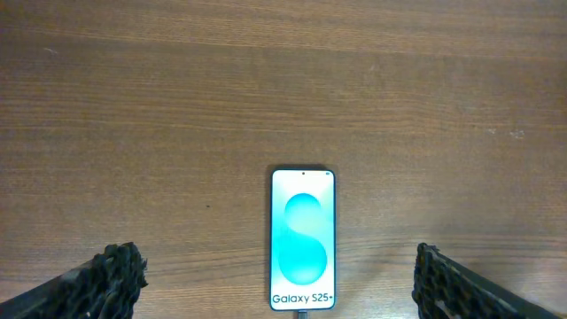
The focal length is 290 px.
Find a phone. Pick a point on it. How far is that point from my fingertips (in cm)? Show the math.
Where the fingertips would meet: pixel (281, 262), depth ≈ 9.5 cm
Phone: pixel (304, 202), depth ≈ 33.2 cm
Forward = object depth - fingertip depth = 33.2 - 9.5 = 23.7 cm
Right of the fingertips ≈ 2.4 cm
Down from the fingertips ≈ 1.5 cm
Straight-line distance = sqrt(forward^2 + right^2 + down^2) = sqrt(23.7^2 + 2.4^2 + 1.5^2) = 23.9 cm
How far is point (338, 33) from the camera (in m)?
0.37
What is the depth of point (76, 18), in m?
0.33
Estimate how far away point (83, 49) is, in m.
0.33
